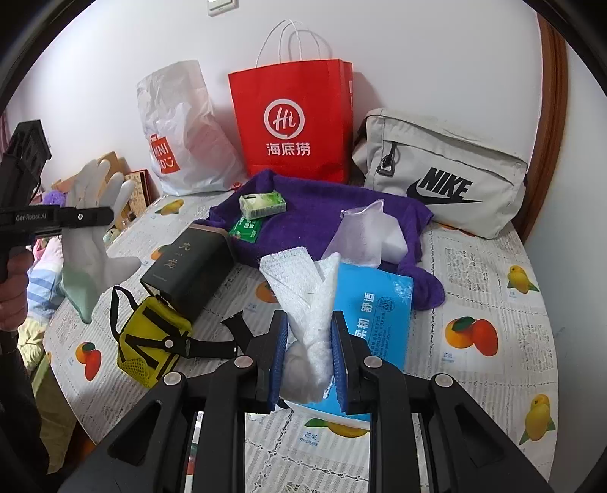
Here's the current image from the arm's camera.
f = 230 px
Estimate how far the translucent pouch at 364,234 lies from the green tissue packet at 261,201 in the physical scene. I need it in centimeters.
18.7 centimetres
Does the yellow pouch at 151,341 or the purple towel sit farther from the camera?
the purple towel
Is the translucent pouch at 364,234 nearer the camera than the white bag, or is it the reverse?
the translucent pouch
Quick one: depth of the dark box? I need it in centimeters.
25.5 centimetres
Next: overall length of the green tissue packet. I need it in centimeters.
7.9 centimetres
Out of the green tissue packet and the blue tissue pack, which one is the farther away?
the green tissue packet
